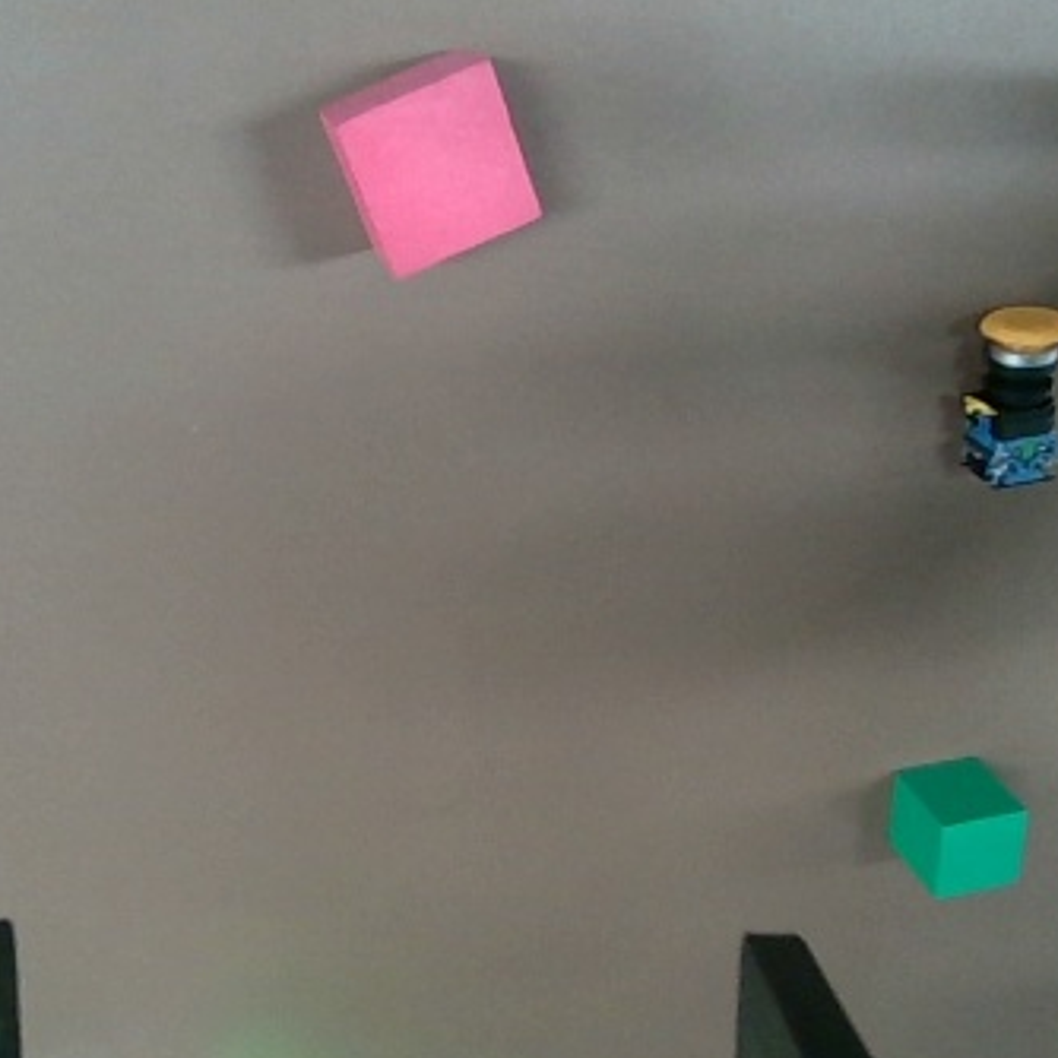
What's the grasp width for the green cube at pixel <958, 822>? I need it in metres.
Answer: Somewhere near 0.073 m.
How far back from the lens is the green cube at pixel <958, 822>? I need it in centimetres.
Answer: Looks like 63.5 cm.
